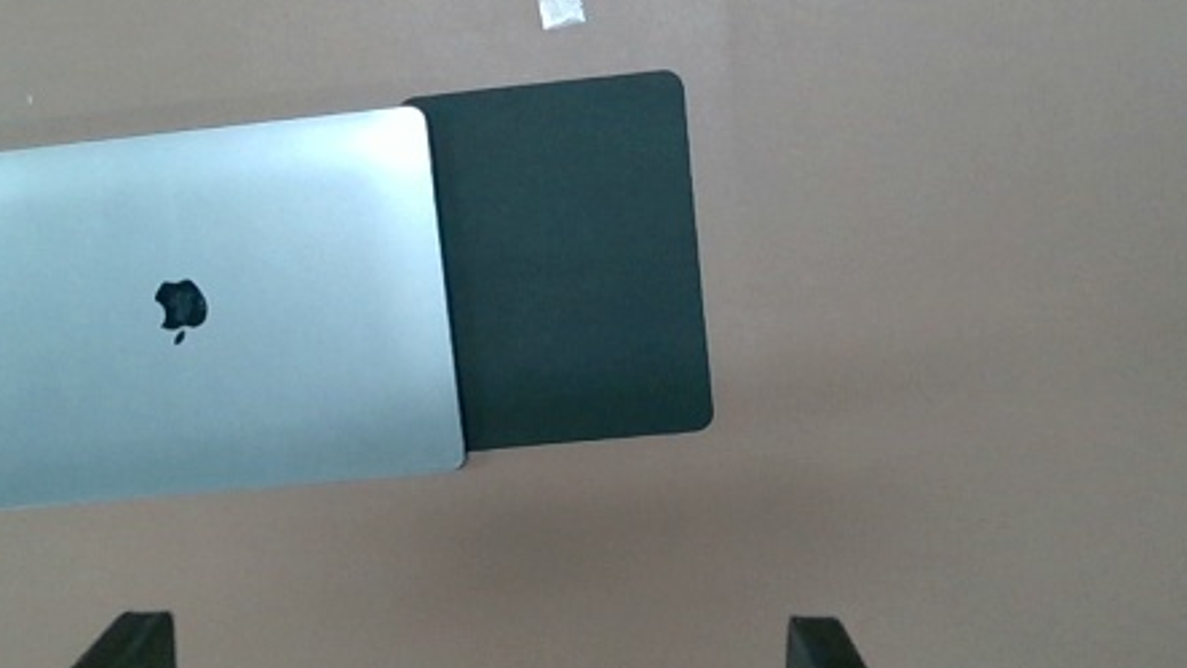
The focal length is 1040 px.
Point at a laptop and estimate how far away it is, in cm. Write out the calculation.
Pixel: (185, 311)
Edges: (171, 135), (209, 489)
Span in the image = √((209 − 171)² + (489 − 135)²) = 356 px
Actual span ≈ 20.5 cm
Distance from the camera = focal length × actual span ÷ span in the image = 1040 × 20.5 ÷ 356 = 59.9 cm
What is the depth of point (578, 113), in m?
0.584
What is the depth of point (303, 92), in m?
0.591
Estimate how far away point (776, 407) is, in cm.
59.3
